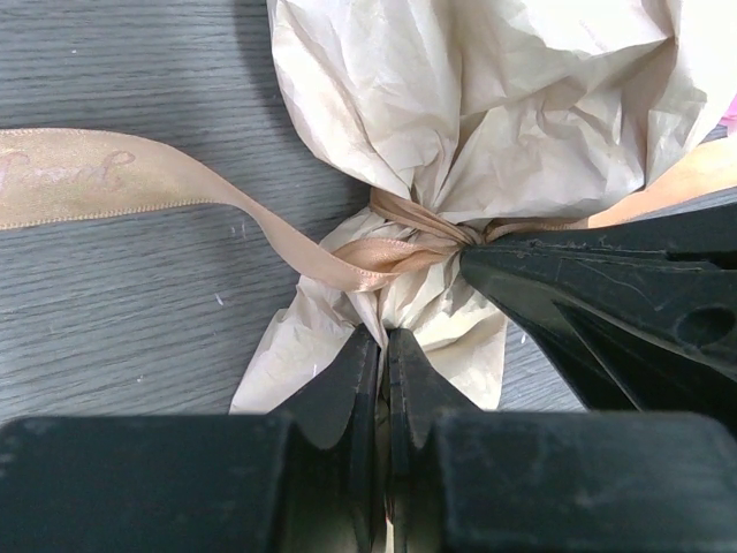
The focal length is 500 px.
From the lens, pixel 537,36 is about 4.2 in away.
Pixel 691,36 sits 4.4 in from the camera.
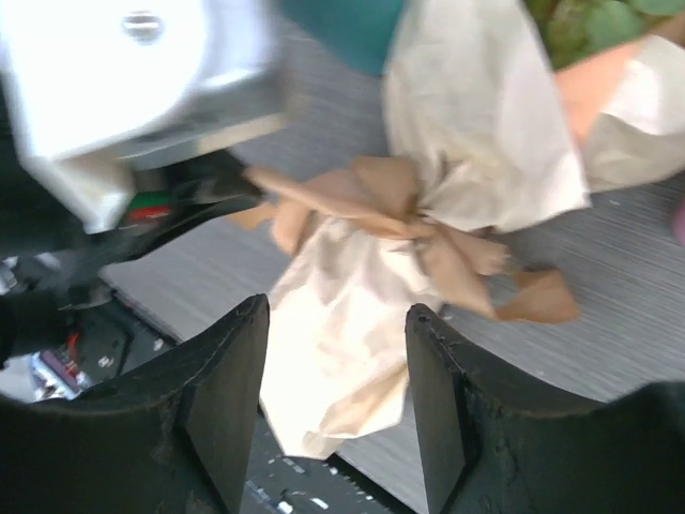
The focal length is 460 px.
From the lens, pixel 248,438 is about 4.8 in away.
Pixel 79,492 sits 1.9 in from the camera.
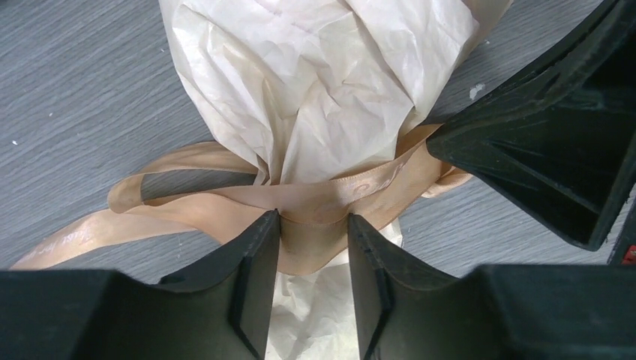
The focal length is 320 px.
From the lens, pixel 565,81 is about 3.5 in away.
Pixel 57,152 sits 8.8 in from the camera.
